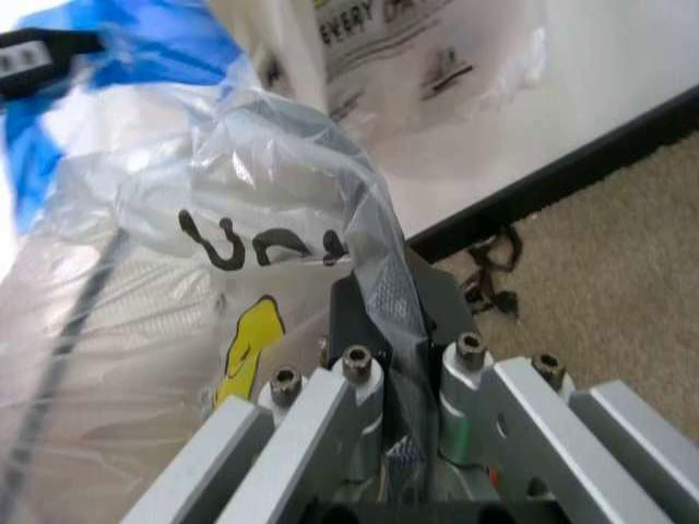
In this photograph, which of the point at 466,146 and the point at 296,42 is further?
the point at 466,146

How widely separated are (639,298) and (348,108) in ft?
1.128

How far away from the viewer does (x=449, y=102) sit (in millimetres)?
345

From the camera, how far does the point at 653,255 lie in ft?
1.250

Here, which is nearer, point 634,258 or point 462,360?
point 462,360

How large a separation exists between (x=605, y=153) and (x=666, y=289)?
13.7cm

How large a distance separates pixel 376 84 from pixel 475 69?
3.72 inches

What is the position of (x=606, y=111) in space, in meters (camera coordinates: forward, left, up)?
(0.403, -0.299, 0.132)

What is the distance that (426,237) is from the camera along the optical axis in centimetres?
50.9

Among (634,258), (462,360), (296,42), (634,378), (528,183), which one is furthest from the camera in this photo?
(528,183)

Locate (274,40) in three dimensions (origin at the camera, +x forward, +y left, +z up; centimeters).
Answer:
(29.6, 6.0, 14.1)

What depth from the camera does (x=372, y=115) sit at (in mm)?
378

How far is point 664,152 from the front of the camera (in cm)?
41.6

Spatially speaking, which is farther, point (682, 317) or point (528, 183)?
point (528, 183)

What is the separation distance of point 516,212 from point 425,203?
0.122 m

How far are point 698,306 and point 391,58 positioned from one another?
0.349 metres

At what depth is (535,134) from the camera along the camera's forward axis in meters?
0.420

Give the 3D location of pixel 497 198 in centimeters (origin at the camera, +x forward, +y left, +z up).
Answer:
(46.9, -20.1, 6.7)

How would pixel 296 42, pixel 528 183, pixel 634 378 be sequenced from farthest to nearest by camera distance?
pixel 528 183, pixel 634 378, pixel 296 42

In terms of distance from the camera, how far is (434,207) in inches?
19.17

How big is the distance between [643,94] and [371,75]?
1.018 ft

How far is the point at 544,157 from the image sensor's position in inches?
17.25

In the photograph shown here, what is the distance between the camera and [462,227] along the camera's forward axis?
1.627 ft
